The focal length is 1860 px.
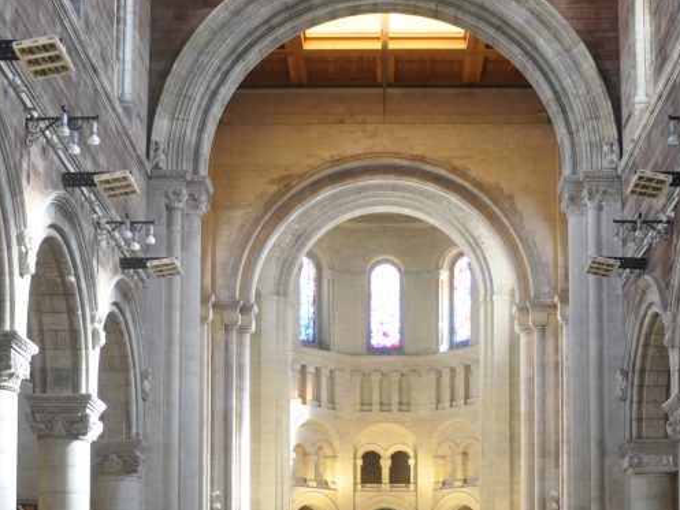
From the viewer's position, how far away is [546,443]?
41967 millimetres

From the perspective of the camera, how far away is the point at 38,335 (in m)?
24.9

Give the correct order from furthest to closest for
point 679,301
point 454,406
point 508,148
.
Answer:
point 454,406
point 508,148
point 679,301

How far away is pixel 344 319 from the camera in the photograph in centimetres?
5795

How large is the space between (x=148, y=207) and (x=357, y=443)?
27407mm

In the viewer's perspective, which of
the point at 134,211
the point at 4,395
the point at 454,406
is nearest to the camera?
the point at 4,395

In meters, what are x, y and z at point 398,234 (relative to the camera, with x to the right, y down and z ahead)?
(1.84, -0.64, 58.19)

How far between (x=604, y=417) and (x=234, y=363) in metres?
14.1

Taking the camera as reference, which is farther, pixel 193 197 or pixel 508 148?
pixel 508 148

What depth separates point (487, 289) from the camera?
47754mm

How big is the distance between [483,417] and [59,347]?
24534mm

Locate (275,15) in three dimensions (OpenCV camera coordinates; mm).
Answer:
(-1106, -4116, 31980)

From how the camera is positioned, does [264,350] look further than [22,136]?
Yes

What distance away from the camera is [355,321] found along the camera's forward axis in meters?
57.9

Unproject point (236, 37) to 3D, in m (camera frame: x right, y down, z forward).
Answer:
(-1.77, -3.70, 31.69)

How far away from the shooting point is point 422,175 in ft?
137

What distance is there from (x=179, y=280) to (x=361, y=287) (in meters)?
27.7

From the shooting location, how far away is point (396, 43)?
39424 millimetres

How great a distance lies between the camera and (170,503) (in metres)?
30.3

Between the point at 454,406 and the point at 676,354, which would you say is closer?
the point at 676,354

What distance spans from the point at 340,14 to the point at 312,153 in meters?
9.60

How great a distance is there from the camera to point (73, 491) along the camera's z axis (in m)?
24.9

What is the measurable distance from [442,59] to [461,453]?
19.4 metres
